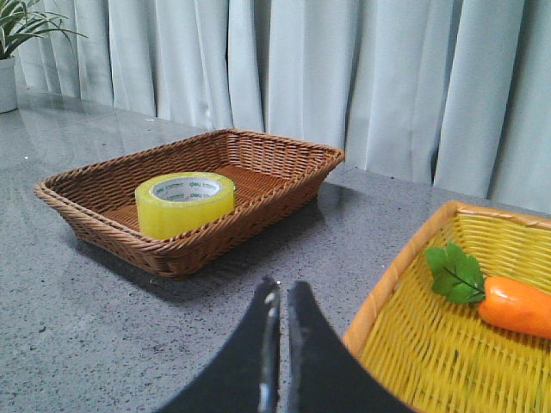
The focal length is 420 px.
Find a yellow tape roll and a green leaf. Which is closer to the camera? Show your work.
Yellow tape roll: pixel (161, 212), depth ≈ 43.5 cm
Green leaf: pixel (456, 271), depth ≈ 36.1 cm
Compare the depths: 36.1 < 43.5
Closer: green leaf
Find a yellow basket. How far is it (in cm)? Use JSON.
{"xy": [429, 348], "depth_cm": 32.3}
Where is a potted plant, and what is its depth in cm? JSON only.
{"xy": [21, 23], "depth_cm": 109.0}
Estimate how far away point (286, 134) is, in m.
0.81
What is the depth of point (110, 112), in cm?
109.4
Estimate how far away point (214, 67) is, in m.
0.85
